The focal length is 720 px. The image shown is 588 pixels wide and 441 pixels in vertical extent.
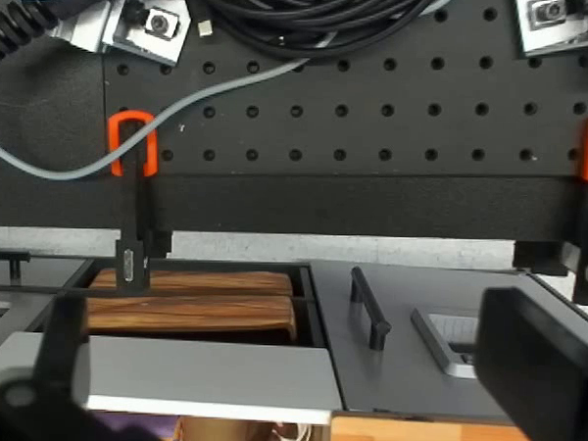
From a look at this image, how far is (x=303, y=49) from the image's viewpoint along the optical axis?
1.350ft

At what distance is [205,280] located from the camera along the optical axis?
1.029 m

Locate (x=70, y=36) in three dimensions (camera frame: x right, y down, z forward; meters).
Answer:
(-0.128, -0.106, 0.403)

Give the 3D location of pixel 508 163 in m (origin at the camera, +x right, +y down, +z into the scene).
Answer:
(0.119, -0.032, 0.438)

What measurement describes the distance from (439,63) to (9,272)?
0.801m

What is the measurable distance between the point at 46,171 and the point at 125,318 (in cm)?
47.5

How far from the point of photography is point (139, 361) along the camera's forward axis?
0.717 meters

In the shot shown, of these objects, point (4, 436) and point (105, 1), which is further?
point (105, 1)

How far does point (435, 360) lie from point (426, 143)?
0.369 m

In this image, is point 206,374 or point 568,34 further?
point 206,374

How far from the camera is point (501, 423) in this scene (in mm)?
617

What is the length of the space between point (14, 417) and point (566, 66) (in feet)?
1.299

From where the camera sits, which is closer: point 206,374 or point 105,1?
point 105,1

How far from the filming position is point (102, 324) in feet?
2.740

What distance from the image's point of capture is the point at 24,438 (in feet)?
0.313

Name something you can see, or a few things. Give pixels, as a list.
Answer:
- toy box [151, 425]

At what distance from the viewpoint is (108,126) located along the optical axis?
429 mm

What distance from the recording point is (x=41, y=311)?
87.8 cm
